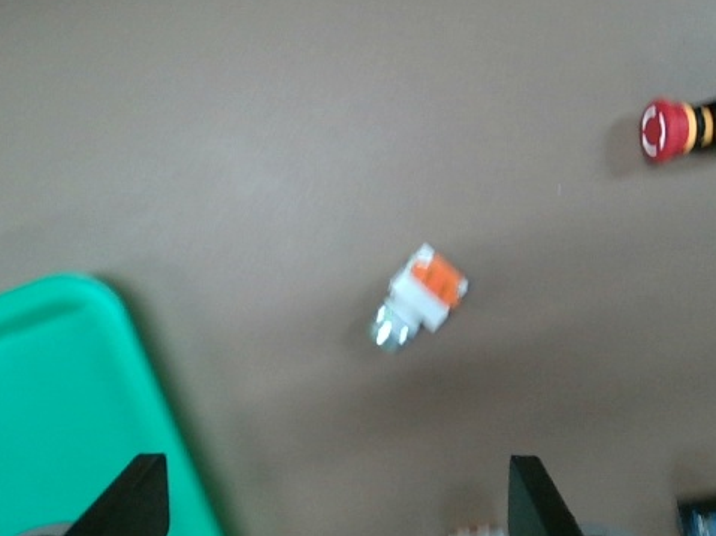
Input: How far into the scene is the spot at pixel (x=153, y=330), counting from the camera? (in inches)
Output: 14.9 inches.
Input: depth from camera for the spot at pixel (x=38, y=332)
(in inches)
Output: 14.8 inches.
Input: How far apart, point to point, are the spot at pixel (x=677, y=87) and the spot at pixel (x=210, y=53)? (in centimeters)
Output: 30.6 centimeters.
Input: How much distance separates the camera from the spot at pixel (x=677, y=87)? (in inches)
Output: 14.6 inches.
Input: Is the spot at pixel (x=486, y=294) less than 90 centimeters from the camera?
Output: Yep.
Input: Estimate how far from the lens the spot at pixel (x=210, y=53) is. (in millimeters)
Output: 365 millimeters.
